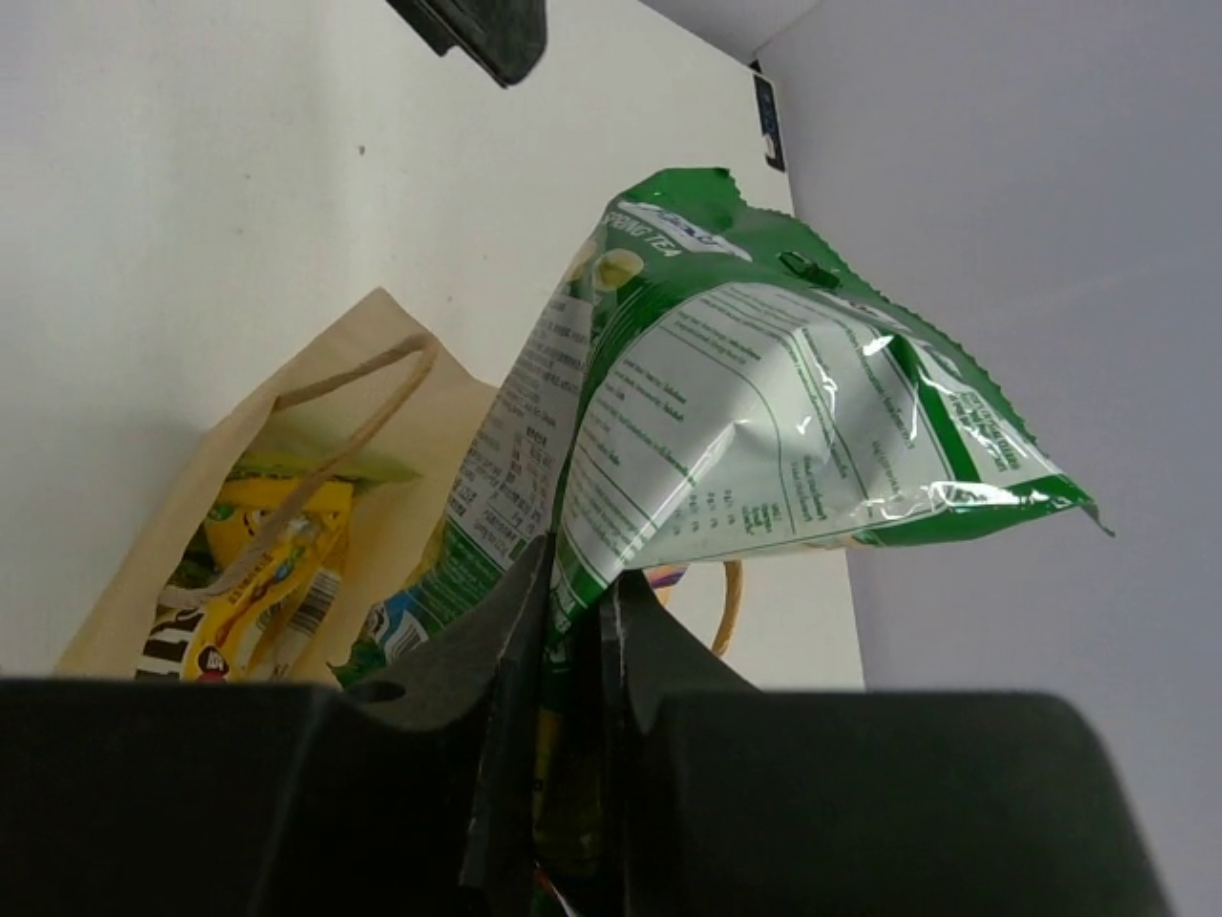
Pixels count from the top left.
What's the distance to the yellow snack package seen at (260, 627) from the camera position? Depth: 323 mm.
